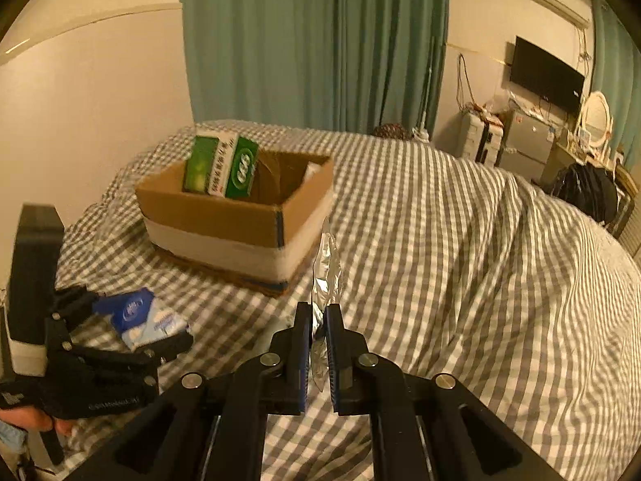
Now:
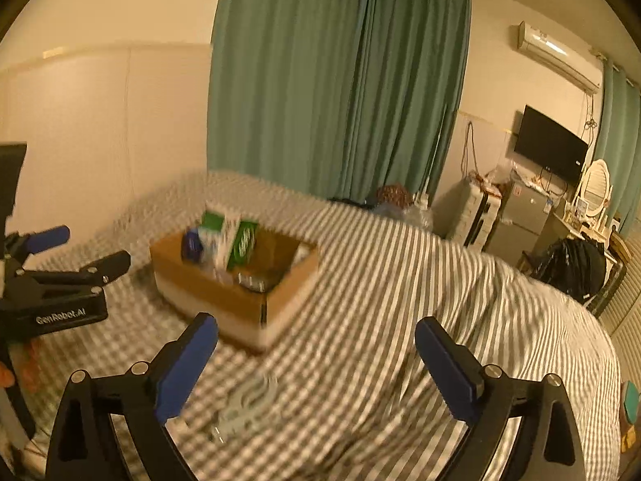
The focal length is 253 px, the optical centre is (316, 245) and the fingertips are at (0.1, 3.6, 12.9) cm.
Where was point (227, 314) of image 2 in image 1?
[235, 245]
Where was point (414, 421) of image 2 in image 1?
[479, 347]
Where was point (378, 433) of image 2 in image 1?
[442, 367]
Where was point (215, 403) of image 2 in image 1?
[233, 364]
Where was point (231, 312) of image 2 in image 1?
[240, 241]
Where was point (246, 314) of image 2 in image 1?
[259, 239]
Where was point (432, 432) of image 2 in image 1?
[508, 355]
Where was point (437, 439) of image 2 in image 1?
[518, 362]
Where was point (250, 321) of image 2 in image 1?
[264, 247]
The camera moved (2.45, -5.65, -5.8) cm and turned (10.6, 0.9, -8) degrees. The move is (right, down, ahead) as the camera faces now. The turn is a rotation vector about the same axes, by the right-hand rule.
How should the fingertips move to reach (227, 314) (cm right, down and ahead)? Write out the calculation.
In image 1: (235, 245)
Lens distortion: too large to triangulate
Depth: about 30.0 cm
Right of the camera: about -11.4 cm
Down from the camera: about 8.8 cm
Offset = (right, down, depth) - fingertips = (-11.4, 8.8, 30.0) - (0.1, 3.6, 12.9) = (-11.5, 5.2, 17.1) cm
Is that point where the fingertips would close? no
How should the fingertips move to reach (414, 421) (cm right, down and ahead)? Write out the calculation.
In image 1: (479, 347)
Lens distortion: too large to triangulate
Depth: about 23.7 cm
Right of the camera: about 11.9 cm
Down from the camera: about 21.6 cm
Offset = (right, down, depth) - fingertips = (11.9, 21.6, 23.7) - (0.1, 3.6, 12.9) = (11.8, 18.0, 10.8) cm
Is that point where the fingertips would close? no
